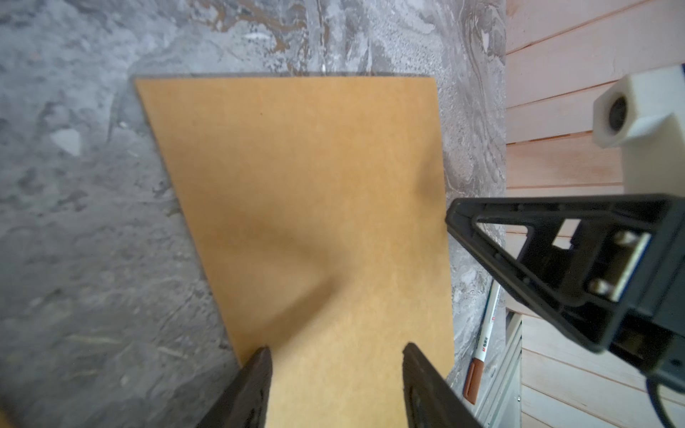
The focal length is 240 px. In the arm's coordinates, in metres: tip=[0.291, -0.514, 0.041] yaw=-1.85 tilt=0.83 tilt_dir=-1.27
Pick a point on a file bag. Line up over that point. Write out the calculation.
File bag: at (297, 184)
Spot straight below the gripper: (308, 335)
Offset right in the picture ≈ -0.007 m
Offset up in the picture ≈ 0.063 m
Picture right, in the arm's axes = (cos(yaw), sin(yaw)) = (cos(-1.85), sin(-1.85)) = (-0.276, -0.961)
Picture up, in the arm's axes = (-sin(yaw), cos(yaw)) = (0.961, -0.276)
Move = offset right * picture right + offset up * picture up = -0.007 * (-0.276, -0.961) + 0.063 * (0.961, -0.276) = (0.062, -0.011) m
Goal = tip + move = (0.291, -0.514) + (0.062, -0.011) = (0.353, -0.525) m
Distance to move = sqrt(0.062^2 + (-0.011)^2) = 0.063 m
Lined up before the move (within 0.02 m)? 0.063 >= 0.02, so no
